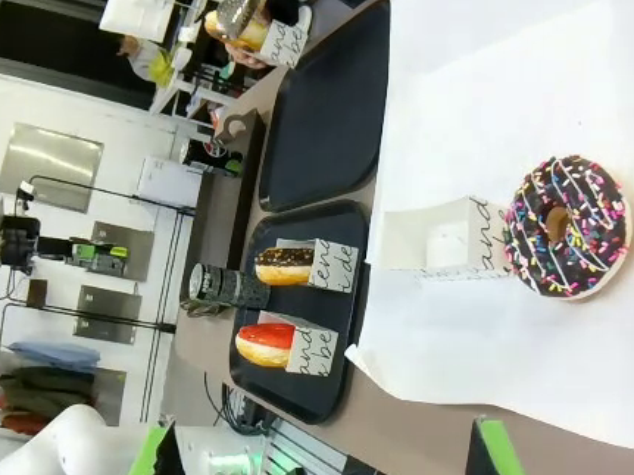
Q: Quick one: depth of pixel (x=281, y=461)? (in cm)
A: about 86.4 cm
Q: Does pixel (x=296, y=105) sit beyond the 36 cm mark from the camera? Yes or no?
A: yes
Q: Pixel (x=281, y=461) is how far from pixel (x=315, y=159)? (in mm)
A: about 522 mm
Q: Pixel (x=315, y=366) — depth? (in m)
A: about 0.556 m
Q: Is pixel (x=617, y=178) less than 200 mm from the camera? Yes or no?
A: no
